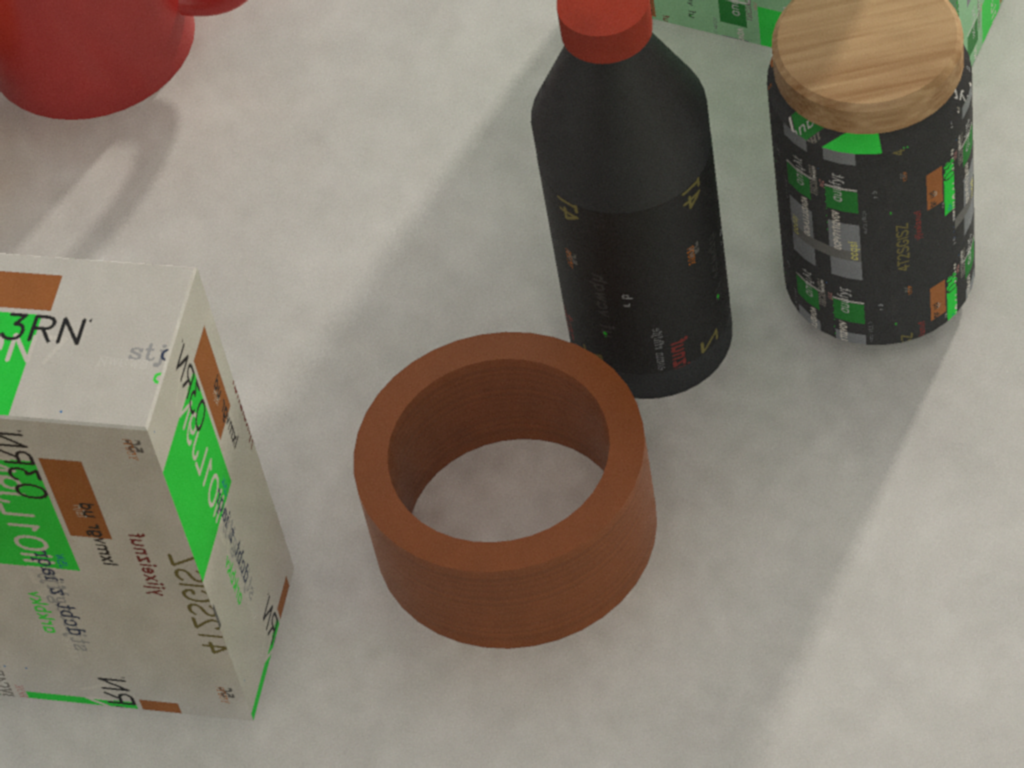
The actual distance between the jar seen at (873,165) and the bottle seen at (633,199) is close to 0.081 meters.
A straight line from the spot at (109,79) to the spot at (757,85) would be 0.252 meters long.
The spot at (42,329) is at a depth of 0.992 meters.
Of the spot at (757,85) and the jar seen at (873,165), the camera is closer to the jar seen at (873,165).
